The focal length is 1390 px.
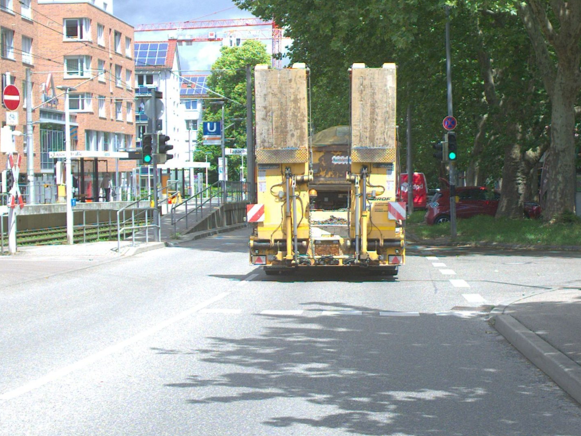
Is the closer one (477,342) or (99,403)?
(99,403)

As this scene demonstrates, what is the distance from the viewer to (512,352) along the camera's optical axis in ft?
43.9

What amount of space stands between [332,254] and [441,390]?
11820 millimetres

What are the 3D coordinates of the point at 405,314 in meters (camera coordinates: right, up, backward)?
(1.44, -1.19, -17.41)

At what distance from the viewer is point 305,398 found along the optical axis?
10260 millimetres

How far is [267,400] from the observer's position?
10.1 meters

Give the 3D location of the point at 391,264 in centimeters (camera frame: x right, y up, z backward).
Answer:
(161, -74, -2222)

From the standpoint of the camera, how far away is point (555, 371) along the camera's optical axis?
37.4 feet

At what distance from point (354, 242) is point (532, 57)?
74.7 ft

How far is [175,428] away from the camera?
9028 millimetres

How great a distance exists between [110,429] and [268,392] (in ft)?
6.41

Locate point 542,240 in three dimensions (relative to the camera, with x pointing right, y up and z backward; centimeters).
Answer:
(657, -59, -3618)

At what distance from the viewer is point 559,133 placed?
45369 millimetres

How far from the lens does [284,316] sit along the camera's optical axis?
1700cm

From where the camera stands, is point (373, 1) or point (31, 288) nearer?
point (31, 288)

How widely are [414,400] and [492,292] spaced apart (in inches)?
439

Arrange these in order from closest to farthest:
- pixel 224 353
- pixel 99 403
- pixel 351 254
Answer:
1. pixel 99 403
2. pixel 224 353
3. pixel 351 254

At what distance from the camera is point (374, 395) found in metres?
10.5

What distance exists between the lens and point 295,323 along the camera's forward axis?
53.1ft

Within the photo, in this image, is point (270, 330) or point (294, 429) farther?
point (270, 330)

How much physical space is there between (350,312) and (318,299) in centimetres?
234

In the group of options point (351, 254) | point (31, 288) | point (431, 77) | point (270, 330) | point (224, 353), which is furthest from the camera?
point (431, 77)

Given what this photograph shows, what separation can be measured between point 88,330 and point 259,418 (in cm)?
614
